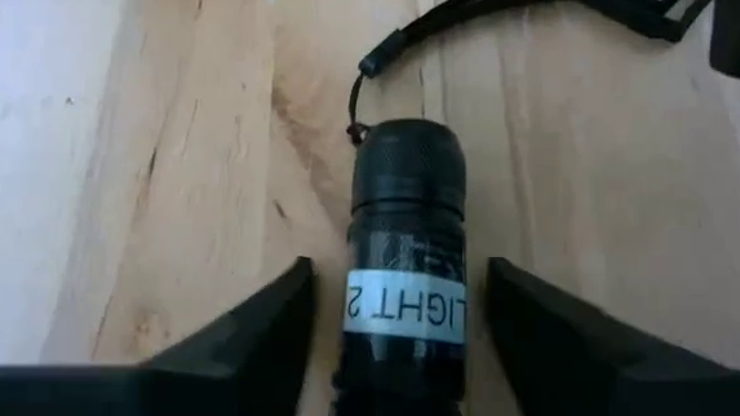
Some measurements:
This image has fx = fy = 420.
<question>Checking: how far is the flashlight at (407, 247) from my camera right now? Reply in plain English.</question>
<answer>The flashlight at (407, 247) lies at roughly 8.5 cm from the camera.</answer>
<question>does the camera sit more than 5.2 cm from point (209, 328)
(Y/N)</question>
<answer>Y</answer>
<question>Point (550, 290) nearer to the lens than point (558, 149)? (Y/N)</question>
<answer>Y</answer>
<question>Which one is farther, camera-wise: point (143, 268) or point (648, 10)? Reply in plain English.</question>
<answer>Seen from the camera, of point (143, 268) and point (648, 10) the further one is point (648, 10).</answer>
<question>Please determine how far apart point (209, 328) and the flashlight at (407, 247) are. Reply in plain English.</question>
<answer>The 3D distance between point (209, 328) and the flashlight at (407, 247) comes to 3.9 cm.</answer>
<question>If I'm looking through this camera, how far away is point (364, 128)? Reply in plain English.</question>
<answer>Point (364, 128) has a depth from the camera of 11.7 cm.</answer>
